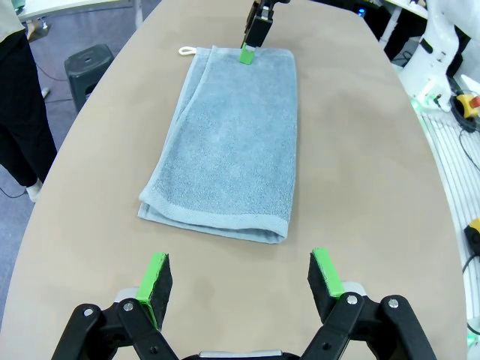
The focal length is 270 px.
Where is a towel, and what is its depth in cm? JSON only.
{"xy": [226, 142], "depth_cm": 35.5}
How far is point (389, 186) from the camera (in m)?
0.347
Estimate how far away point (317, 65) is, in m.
0.482
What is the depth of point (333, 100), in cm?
42.7
